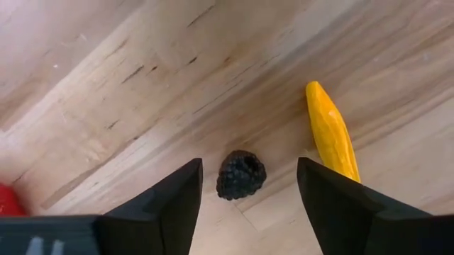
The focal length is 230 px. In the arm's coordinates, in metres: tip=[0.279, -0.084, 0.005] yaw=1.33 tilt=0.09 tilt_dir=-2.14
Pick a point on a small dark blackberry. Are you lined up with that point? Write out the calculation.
Small dark blackberry: at (242, 178)
Spot straight below the gripper: (254, 165)
Error right in the image ≈ -0.006 m
Error up in the image ≈ -0.005 m
Image right, in the arm's axes = (cos(yaw), sin(yaw)) = (cos(1.33), sin(1.33)) = (0.238, 0.971)
Image up, in the arm's axes = (-sin(yaw), cos(yaw)) = (-0.971, 0.238)
Move = error right · image right + error up · image up = -0.006 · (0.238, 0.971) + (-0.005) · (-0.971, 0.238) = (0.003, -0.007) m
New position = tip + move = (0.279, -0.084) + (0.003, -0.007) = (0.282, -0.091) m
Length of the move = √(0.003² + (-0.007)²) = 0.008 m
Lined up (within 0.02 m)? 0.008 < 0.02, so yes
